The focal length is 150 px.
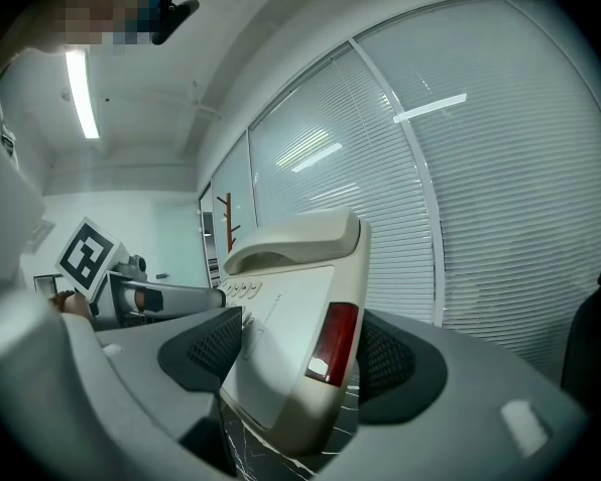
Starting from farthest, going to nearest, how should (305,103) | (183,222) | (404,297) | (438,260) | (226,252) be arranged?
(183,222) → (226,252) → (305,103) → (404,297) → (438,260)

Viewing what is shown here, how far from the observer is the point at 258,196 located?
1207 mm

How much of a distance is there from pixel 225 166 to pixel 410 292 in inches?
82.87

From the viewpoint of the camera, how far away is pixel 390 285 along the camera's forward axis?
62.4cm

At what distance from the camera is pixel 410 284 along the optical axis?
0.563m

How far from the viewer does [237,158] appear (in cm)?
142.6

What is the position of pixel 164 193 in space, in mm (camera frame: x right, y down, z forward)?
(-2556, -888, 2232)

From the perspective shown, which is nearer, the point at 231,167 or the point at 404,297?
the point at 404,297

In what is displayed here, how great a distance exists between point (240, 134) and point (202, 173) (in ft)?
4.867

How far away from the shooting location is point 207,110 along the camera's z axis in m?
1.552

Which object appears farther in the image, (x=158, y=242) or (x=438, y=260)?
(x=158, y=242)

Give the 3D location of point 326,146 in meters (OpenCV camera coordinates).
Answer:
(0.144, -0.522, 0.762)

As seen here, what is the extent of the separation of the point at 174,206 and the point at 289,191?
8.908 ft

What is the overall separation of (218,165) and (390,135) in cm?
201.5

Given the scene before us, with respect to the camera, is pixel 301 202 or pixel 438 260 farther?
pixel 301 202

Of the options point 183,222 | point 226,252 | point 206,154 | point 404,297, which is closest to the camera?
point 404,297

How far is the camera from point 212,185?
2.000 m

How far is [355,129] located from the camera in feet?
2.096

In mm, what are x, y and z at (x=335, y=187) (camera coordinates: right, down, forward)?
(182, -280, 761)

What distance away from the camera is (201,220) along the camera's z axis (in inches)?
106.23

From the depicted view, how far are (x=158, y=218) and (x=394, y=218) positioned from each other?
3.379 meters

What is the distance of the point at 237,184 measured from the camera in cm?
144.3

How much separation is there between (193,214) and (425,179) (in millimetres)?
3366
